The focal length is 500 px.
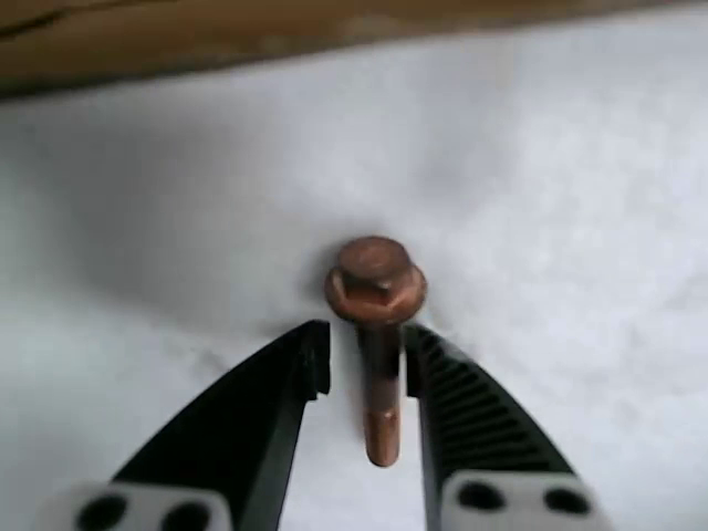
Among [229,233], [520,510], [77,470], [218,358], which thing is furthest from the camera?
[77,470]

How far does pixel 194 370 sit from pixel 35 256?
5.2 centimetres

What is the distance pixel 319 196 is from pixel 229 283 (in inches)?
1.40

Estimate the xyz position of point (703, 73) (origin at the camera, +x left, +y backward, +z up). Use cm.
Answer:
(-7.2, -10.3, 4.0)

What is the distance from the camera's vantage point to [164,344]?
14.5 centimetres

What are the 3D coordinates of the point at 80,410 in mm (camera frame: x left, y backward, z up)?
(87, -160, -47)

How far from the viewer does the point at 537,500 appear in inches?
2.91

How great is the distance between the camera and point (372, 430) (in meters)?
0.156

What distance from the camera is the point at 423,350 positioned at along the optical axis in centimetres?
12.1

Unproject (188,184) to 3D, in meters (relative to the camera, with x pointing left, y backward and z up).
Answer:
(0.039, -0.117, 0.019)

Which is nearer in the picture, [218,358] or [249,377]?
[249,377]

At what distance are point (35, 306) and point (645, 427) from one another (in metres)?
0.188

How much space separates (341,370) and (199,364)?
42mm

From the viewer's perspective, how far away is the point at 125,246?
12.7 cm

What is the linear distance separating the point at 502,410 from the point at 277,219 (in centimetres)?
6.7

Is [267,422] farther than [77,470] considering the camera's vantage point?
No

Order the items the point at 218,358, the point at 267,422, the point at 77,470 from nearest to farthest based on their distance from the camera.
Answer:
1. the point at 267,422
2. the point at 218,358
3. the point at 77,470

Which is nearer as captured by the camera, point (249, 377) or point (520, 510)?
point (520, 510)

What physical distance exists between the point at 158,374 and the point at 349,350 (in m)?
0.058

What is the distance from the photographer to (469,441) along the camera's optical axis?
0.090 meters

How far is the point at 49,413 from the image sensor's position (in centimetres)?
16.1

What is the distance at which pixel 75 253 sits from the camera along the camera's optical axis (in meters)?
0.128

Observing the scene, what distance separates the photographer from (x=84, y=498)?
0.243 ft
